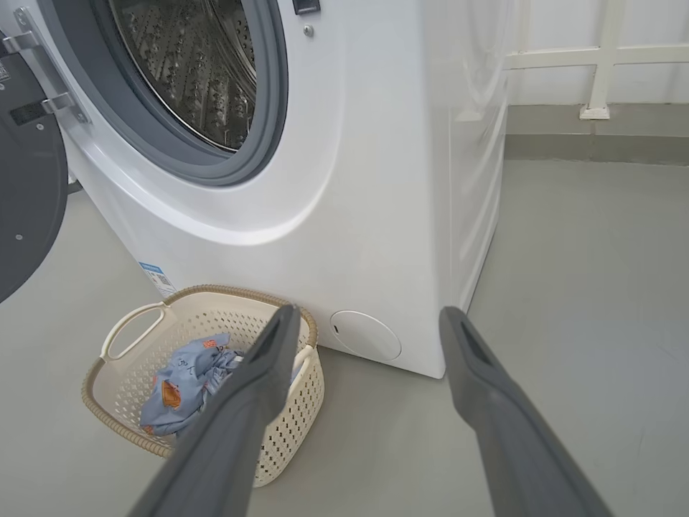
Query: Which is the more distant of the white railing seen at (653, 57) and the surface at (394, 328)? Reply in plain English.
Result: The white railing seen at (653, 57).
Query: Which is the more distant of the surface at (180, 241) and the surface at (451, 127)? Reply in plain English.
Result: The surface at (180, 241).
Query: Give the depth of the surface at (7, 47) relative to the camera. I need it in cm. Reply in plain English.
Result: Maybe 39.8cm.
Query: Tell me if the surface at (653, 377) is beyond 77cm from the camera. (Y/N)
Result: N
